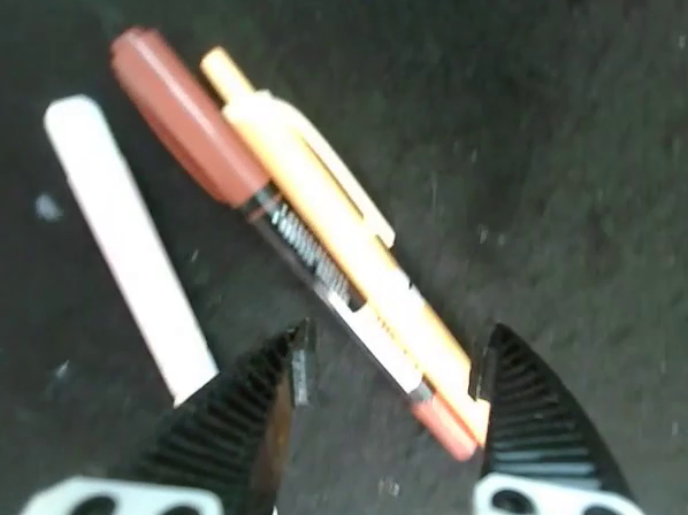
The orange pen at (x=341, y=232) has a depth from the camera of 136mm.
Comparing the surface at (x=63, y=358) with the white stick at (x=128, y=232), the object at greater depth is the surface at (x=63, y=358).
Relative to the camera, the surface at (x=73, y=47) sits at a depth of 132mm.
